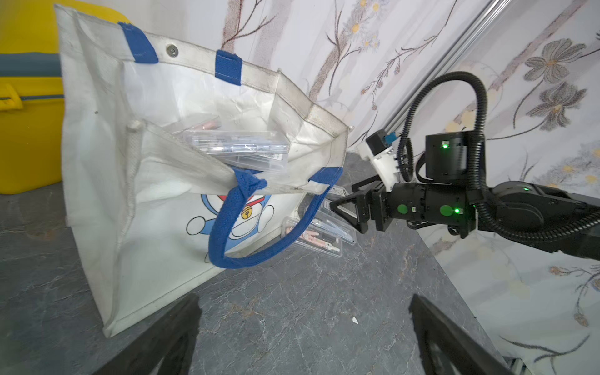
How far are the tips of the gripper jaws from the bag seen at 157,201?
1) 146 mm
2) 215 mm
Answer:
1) 146 mm
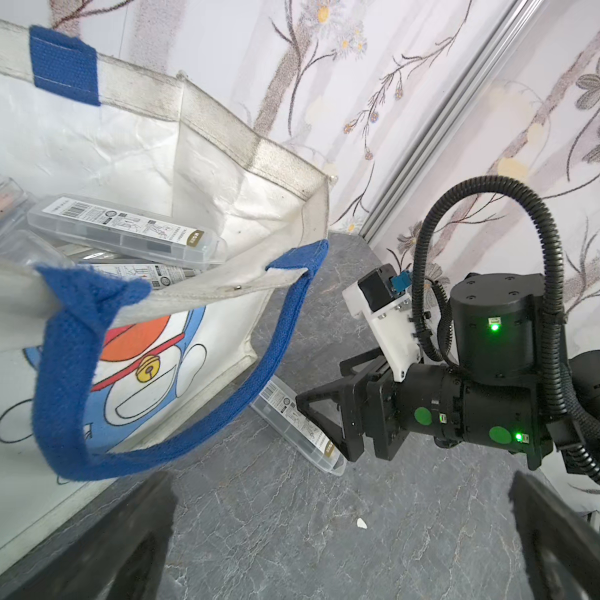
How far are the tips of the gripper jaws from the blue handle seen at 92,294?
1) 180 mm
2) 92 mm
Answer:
2) 92 mm
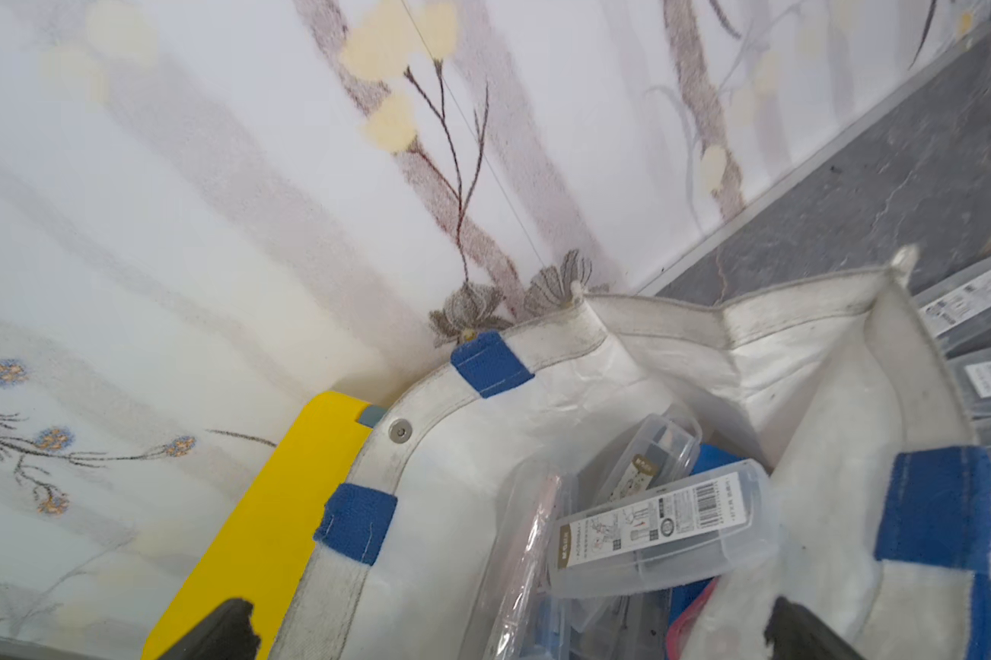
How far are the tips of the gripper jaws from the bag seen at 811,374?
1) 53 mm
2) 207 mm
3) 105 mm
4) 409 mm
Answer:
2) 207 mm
